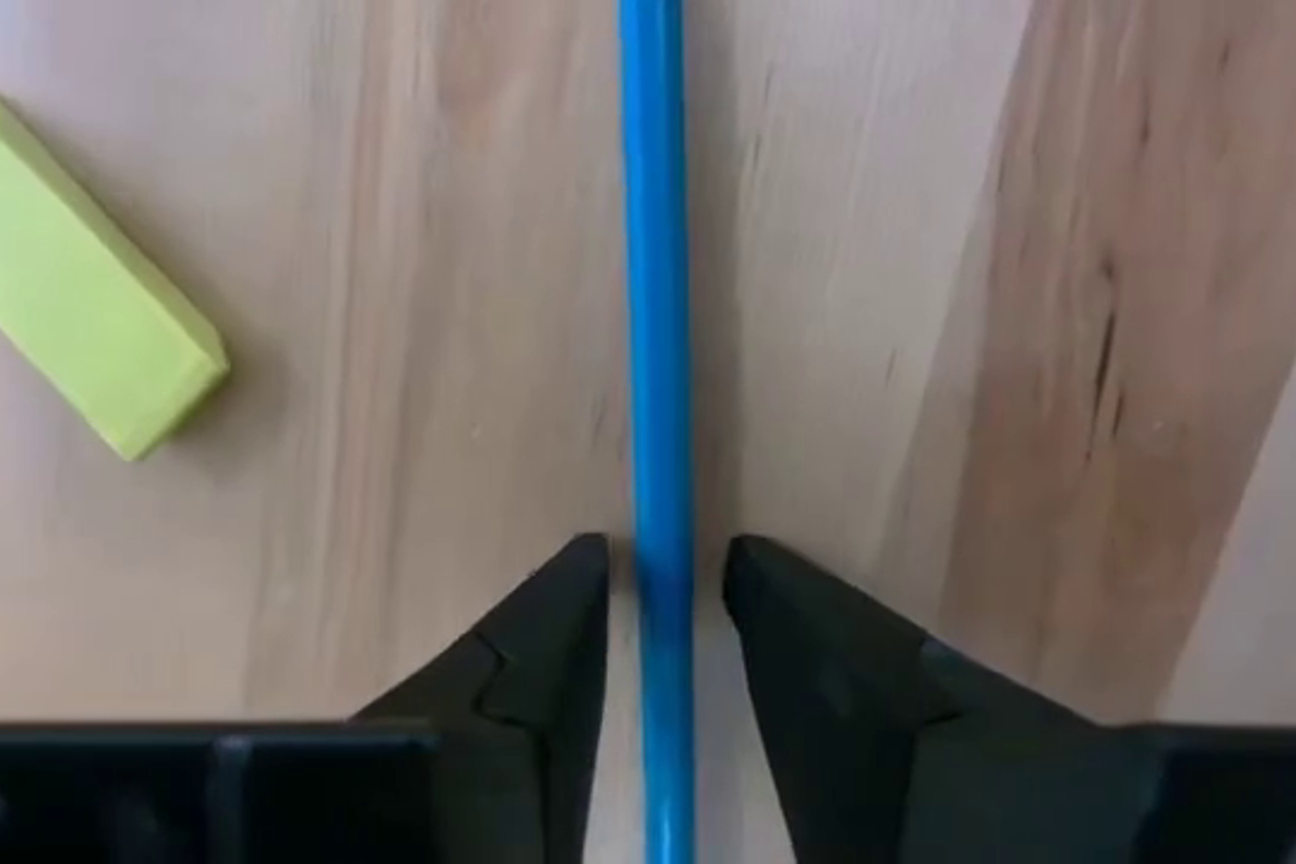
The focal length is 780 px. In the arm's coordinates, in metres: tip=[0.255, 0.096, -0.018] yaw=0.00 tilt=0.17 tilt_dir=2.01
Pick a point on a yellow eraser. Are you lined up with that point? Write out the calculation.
Yellow eraser: at (63, 277)
Spot straight below the gripper: (689, 574)
Gap right in the image: about -0.084 m
Gap up in the image: about 0.042 m
Image right, in the arm's axes = (cos(yaw), sin(yaw)) = (cos(0.00), sin(0.00)) = (1.000, 0.000)
Image up, in the arm's axes = (-sin(yaw), cos(yaw)) = (0.000, 1.000)
Move = gap right * image right + gap up * image up = -0.084 * (1.000, 0.000) + 0.042 * (0.000, 1.000) = (-0.084, 0.042) m
Goal = tip + move = (0.255, 0.096) + (-0.084, 0.042) = (0.171, 0.138) m
Distance to move = sqrt((-0.084)^2 + 0.042^2) = 0.094 m
Lined up (within 0.02 m)? 0.094 >= 0.02, so no
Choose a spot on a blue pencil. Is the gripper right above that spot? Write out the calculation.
Blue pencil: at (658, 289)
Spot straight below the gripper: (689, 574)
Gap right in the image: about -0.004 m
Gap up in the image: about 0.040 m
Image right, in the arm's axes = (cos(yaw), sin(yaw)) = (cos(0.00), sin(0.00)) = (1.000, 0.000)
Image up, in the arm's axes = (-sin(yaw), cos(yaw)) = (0.000, 1.000)
Move = gap right * image right + gap up * image up = -0.004 * (1.000, 0.000) + 0.040 * (0.000, 1.000) = (-0.004, 0.040) m
Goal = tip + move = (0.255, 0.096) + (-0.004, 0.040) = (0.251, 0.136) m
Distance to move = sqrt((-0.004)^2 + 0.040^2) = 0.040 m
Lined up (within 0.02 m)? 0.040 >= 0.02, so no
